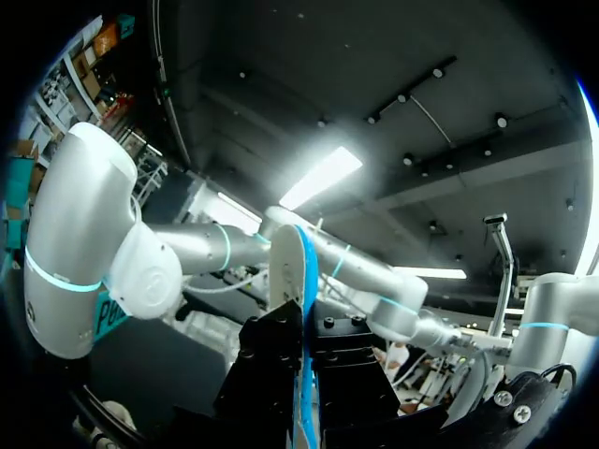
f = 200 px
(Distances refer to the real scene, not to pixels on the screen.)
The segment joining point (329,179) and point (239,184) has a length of 2.76 m.
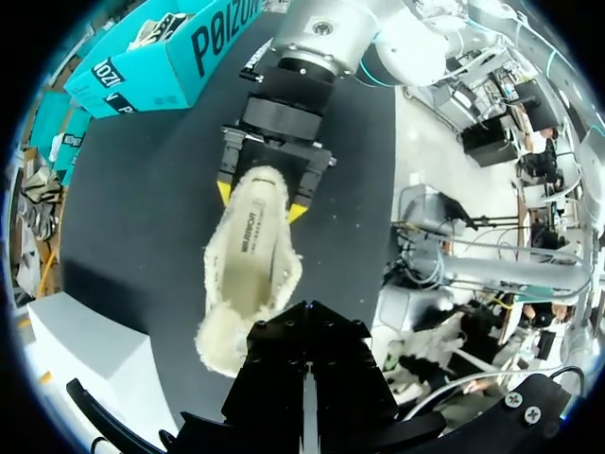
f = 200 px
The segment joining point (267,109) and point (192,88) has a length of 0.23 m.
